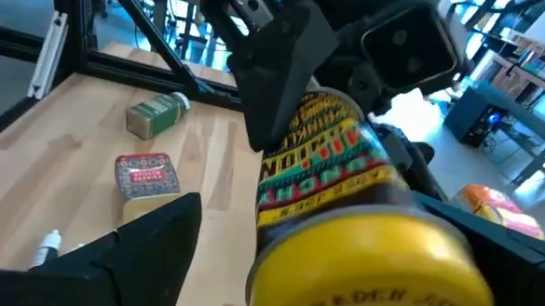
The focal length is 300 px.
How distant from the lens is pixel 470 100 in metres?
3.124

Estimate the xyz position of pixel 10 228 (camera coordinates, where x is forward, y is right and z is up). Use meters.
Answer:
(0.317, -0.271, -0.078)

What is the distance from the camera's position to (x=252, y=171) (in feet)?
1.652

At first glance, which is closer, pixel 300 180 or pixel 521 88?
pixel 300 180

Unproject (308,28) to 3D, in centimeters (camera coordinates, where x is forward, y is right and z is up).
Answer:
(14.0, 1.7, 5.8)

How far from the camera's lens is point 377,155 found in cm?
8.1

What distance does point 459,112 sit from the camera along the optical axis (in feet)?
10.565

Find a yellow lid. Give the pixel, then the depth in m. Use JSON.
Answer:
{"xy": [370, 260], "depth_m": 0.048}

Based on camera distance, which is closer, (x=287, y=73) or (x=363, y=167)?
(x=363, y=167)

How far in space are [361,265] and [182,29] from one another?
2.985 m

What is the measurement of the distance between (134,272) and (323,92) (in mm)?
95

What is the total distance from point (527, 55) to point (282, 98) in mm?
4167

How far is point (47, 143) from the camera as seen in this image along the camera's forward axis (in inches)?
16.59

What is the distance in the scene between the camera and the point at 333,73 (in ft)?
0.591

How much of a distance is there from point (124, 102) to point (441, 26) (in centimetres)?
53.1

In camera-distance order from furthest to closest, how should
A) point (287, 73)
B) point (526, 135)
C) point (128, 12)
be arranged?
point (526, 135) > point (128, 12) > point (287, 73)

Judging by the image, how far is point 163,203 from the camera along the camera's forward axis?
359mm

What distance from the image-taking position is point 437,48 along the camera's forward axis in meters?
0.164
